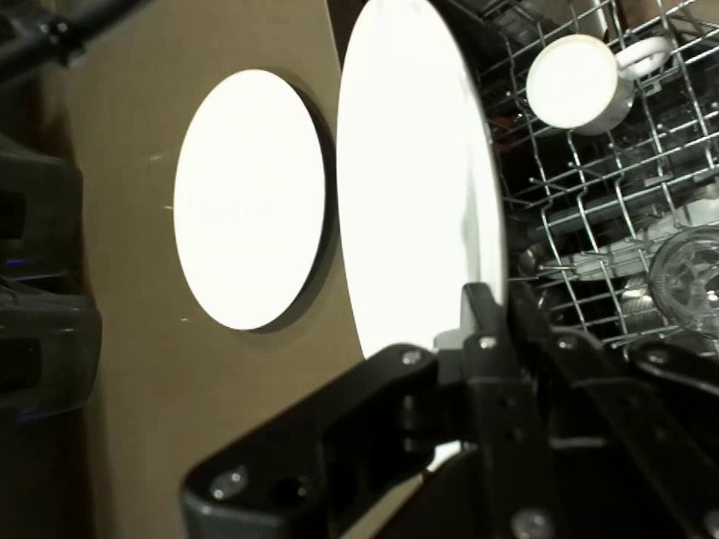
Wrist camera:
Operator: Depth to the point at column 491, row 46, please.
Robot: 654 millimeters
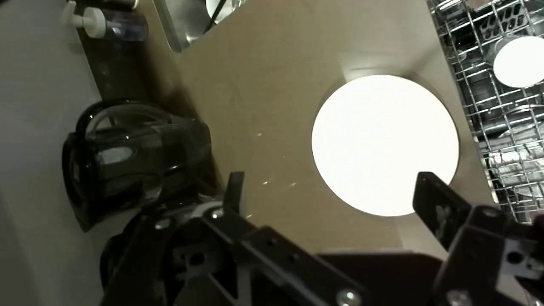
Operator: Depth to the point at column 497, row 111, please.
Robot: 631 millimeters
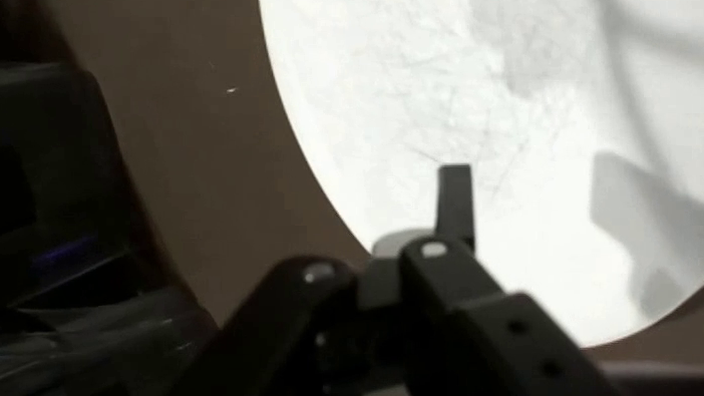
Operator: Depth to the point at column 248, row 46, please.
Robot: 362 millimeters
